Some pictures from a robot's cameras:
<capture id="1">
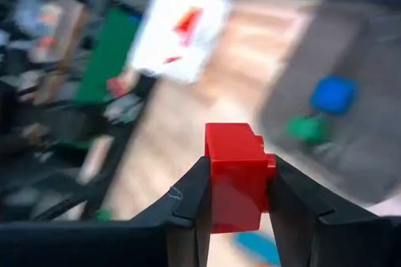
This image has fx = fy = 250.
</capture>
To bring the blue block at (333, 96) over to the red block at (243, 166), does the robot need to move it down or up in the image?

down

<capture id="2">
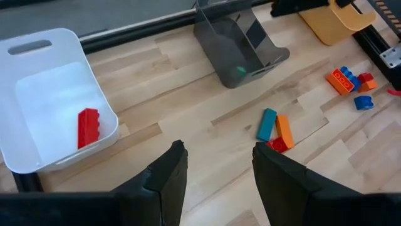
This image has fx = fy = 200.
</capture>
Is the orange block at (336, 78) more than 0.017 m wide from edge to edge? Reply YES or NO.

YES

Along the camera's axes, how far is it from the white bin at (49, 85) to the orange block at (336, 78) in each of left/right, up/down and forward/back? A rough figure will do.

0.61 m right; 0.04 m up; 0.15 m forward

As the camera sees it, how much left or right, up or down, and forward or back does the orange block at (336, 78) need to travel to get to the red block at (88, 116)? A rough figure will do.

0.52 m left; 0.10 m down; 0.18 m back

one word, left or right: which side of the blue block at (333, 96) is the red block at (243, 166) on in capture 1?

left

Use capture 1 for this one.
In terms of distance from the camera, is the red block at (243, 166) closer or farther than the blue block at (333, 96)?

closer

